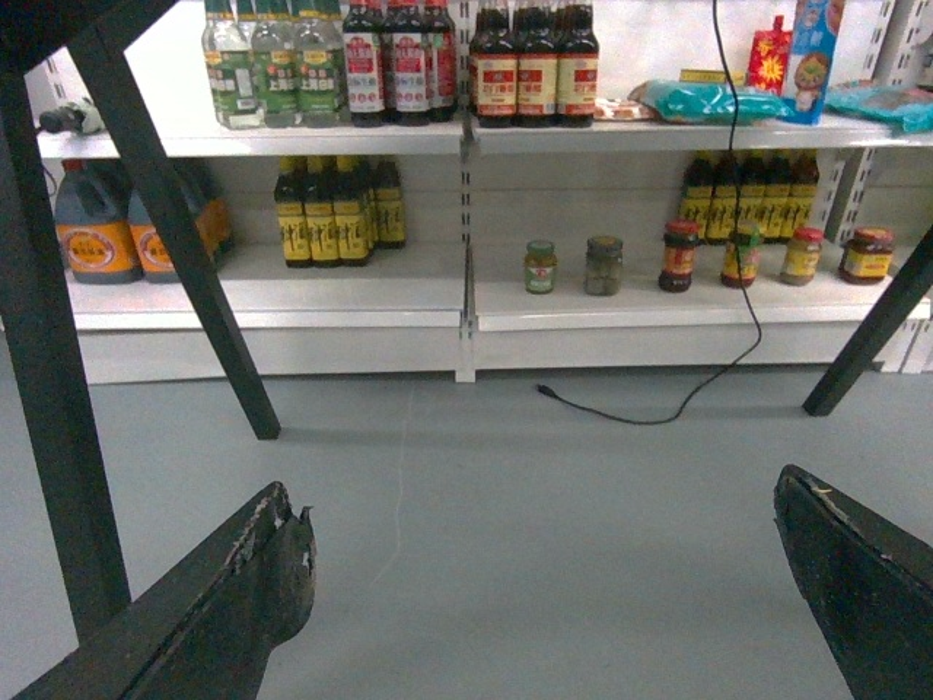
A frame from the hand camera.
<question>Tell me how much farther the gripper must advance to line up with the dark table leg at (x=34, y=292). Answer in cm. Format: JSON</question>
<answer>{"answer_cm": 30.0}</answer>
<question>Check whether the dark table leg at (x=34, y=292) lies right of the TCP. Format: JSON</question>
<answer>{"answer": false}</answer>
